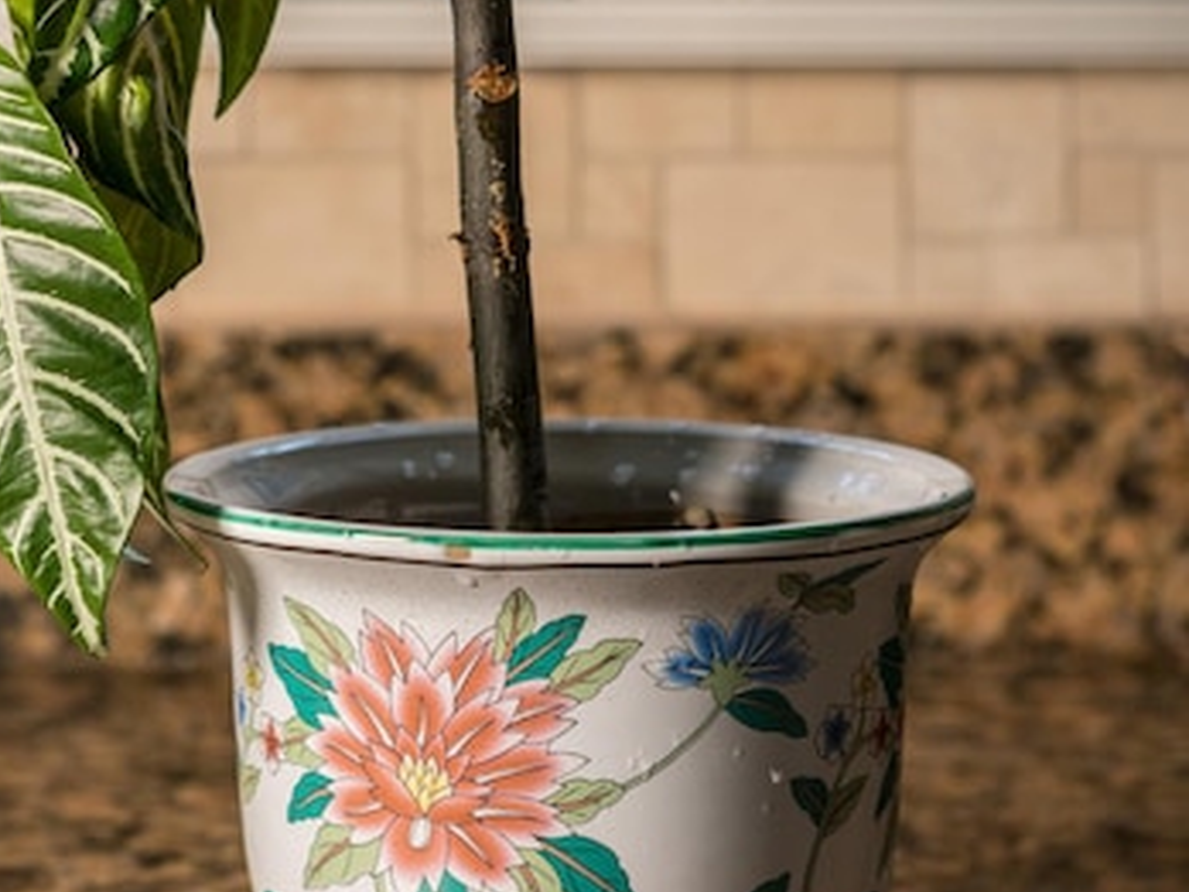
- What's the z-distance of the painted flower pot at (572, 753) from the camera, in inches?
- approximately 39.5 in
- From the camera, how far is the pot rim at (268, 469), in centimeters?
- approximately 110.4 cm
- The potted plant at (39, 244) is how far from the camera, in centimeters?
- approximately 98.4 cm
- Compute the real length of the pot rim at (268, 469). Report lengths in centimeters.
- approximately 19.9 cm
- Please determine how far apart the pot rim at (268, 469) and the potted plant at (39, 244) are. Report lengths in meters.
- approximately 0.142 m
